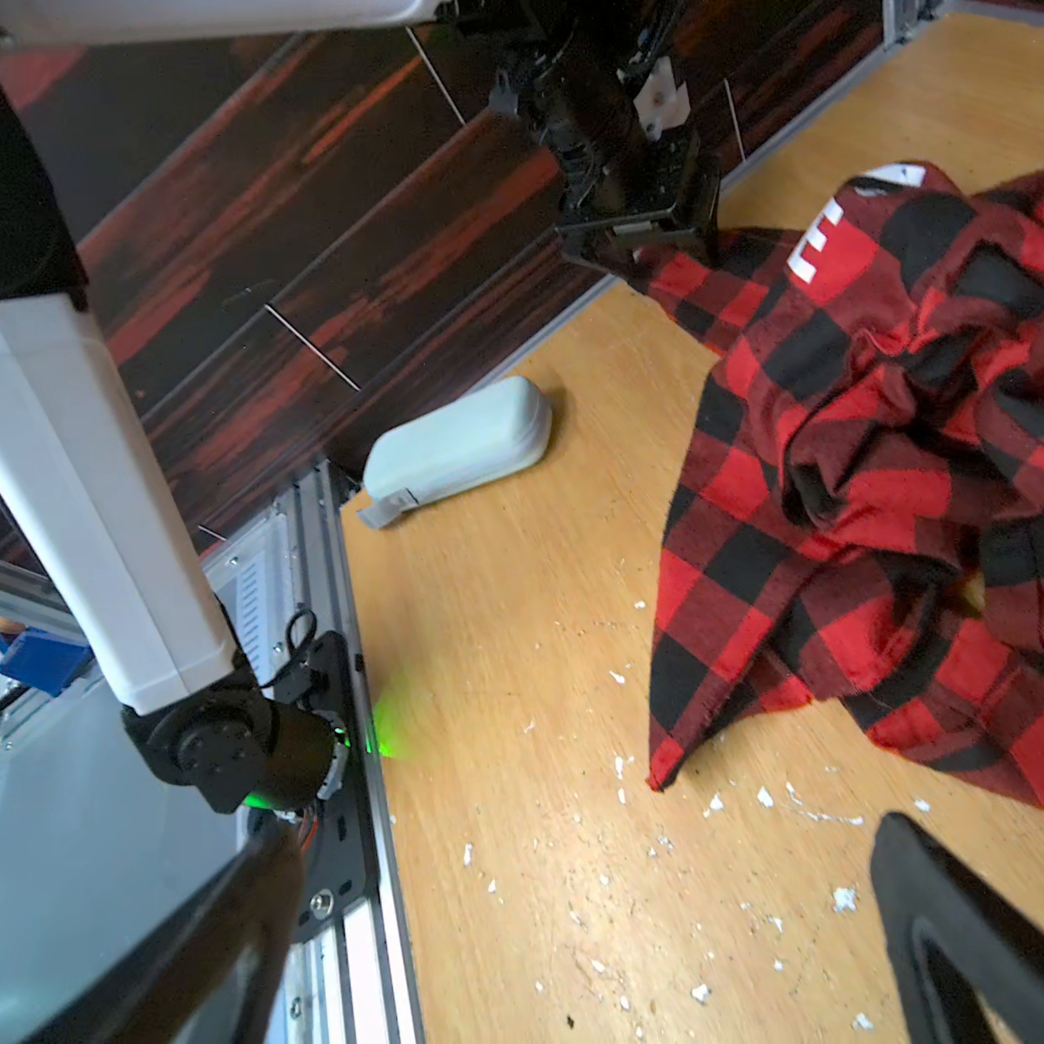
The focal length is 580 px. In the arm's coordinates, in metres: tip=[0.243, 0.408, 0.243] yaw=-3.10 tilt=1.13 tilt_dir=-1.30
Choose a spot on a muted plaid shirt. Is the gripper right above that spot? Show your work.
Muted plaid shirt: at (925, 440)
Going straight down, the gripper lands at: (797, 909)
Gap right in the image ≈ 0.105 m
Gap up in the image ≈ 0.165 m
Image right, in the arm's axes = (cos(yaw), sin(yaw)) = (cos(-3.10), sin(-3.10)) = (-0.999, -0.042)
Image up, in the arm's axes = (-sin(yaw), cos(yaw)) = (0.042, -0.999)
Move = gap right * image right + gap up * image up = 0.105 * (-0.999, -0.042) + 0.165 * (0.042, -0.999) = (-0.098, -0.169) m
Target = tip + move = (0.243, 0.408) + (-0.098, -0.169) = (0.145, 0.239) m
Distance to move = sqrt((-0.098)^2 + (-0.169)^2) = 0.195 m
Lined up (within 0.02 m)? 0.195 >= 0.02, so no
